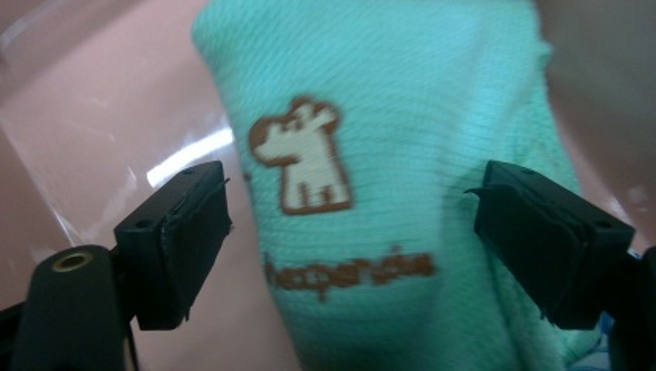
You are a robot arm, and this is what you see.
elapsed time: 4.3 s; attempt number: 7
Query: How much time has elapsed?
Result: 4.3 seconds
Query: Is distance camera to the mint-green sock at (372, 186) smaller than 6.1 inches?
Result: yes
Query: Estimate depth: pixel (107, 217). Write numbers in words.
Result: five inches
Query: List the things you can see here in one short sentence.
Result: I can see a mint-green knitted fabric item, black gripper jaws and a shiny pinkish surface.
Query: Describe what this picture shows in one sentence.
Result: A robot gripper's black jaws are on either side of a mint-green knitted item with a brown-and-cream animal design and brown lettering, over a glossy pinkish surface.
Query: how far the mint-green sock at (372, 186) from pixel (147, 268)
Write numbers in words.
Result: two inches
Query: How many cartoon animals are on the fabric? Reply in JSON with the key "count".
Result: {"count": 1}
